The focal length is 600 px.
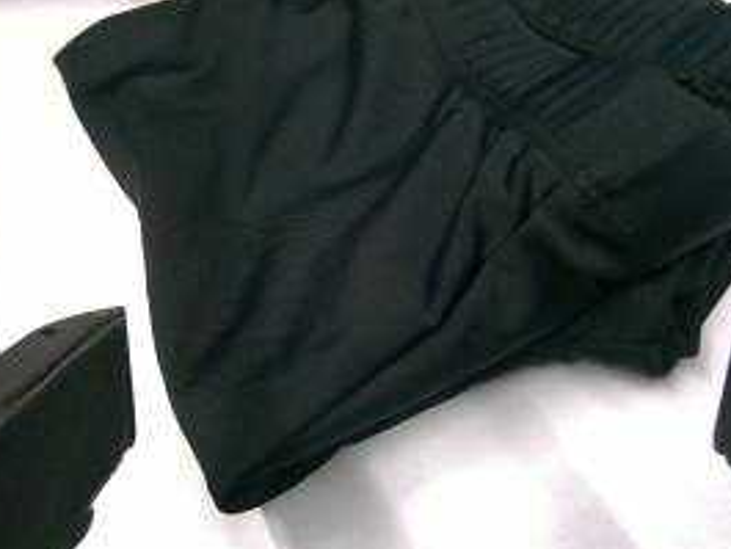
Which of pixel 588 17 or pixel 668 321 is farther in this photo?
pixel 588 17

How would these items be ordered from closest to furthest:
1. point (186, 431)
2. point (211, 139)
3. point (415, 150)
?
1. point (186, 431)
2. point (415, 150)
3. point (211, 139)

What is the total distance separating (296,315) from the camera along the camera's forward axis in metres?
0.133

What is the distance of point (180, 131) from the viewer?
7.35 inches

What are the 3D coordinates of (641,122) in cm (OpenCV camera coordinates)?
(5.6, -3.1, 12.1)

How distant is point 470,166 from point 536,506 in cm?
7.6

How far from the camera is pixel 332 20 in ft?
0.670

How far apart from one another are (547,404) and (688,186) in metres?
0.055

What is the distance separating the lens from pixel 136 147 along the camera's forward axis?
182 mm

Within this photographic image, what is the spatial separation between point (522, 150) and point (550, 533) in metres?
0.080

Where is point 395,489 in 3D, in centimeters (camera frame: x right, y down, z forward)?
(0.7, 4.7, 13.0)

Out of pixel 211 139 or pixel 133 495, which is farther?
pixel 211 139

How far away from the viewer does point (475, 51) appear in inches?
6.93

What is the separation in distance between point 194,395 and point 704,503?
107 mm

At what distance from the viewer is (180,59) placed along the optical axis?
0.679ft

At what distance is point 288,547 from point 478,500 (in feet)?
0.137

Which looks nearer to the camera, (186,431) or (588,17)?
(186,431)

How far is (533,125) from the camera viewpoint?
0.134 metres

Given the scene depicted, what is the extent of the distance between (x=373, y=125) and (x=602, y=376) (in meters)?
0.093

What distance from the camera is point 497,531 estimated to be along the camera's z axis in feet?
0.403

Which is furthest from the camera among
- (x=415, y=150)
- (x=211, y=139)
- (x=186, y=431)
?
(x=211, y=139)

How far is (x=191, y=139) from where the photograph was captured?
7.27 inches

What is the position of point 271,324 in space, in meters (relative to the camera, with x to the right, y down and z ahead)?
(-0.021, 0.011, 0.134)
